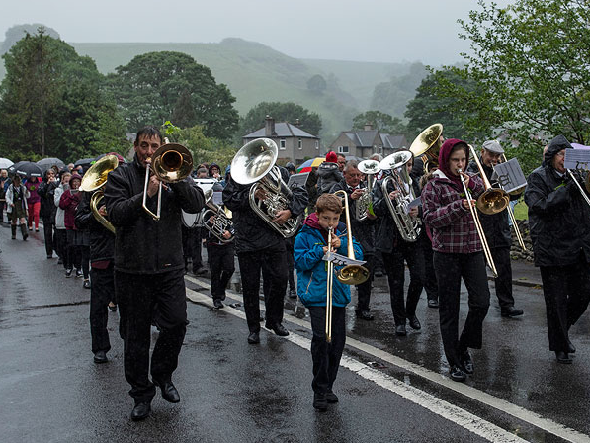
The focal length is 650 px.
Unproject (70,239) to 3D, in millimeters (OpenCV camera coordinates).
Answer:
(-4002, 326, 11588)

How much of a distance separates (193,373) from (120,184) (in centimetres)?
202

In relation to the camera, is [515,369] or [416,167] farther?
[416,167]

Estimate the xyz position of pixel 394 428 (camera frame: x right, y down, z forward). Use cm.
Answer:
(70, 146, 458)

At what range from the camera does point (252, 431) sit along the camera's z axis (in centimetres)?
461

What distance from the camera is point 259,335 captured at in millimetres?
7243

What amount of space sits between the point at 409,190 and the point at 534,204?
5.52ft

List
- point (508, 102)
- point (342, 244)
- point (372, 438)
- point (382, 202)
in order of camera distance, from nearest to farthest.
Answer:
point (372, 438), point (342, 244), point (382, 202), point (508, 102)

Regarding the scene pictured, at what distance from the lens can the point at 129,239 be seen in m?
4.91

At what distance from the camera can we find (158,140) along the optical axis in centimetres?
498

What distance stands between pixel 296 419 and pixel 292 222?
3013 millimetres

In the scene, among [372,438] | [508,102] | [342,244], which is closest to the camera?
[372,438]

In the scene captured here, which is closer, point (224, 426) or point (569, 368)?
point (224, 426)

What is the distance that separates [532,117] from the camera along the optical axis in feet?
39.7

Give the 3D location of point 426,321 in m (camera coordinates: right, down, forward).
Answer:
(1.60, 1.22, 7.90)

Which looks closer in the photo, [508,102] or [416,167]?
[416,167]

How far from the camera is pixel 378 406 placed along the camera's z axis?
4999 mm

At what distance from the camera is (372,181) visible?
26.9ft

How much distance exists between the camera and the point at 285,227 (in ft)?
23.8

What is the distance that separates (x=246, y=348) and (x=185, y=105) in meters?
74.3

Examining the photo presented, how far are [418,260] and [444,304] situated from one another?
5.48 feet

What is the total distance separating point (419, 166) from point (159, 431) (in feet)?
17.2

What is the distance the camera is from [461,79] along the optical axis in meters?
14.3
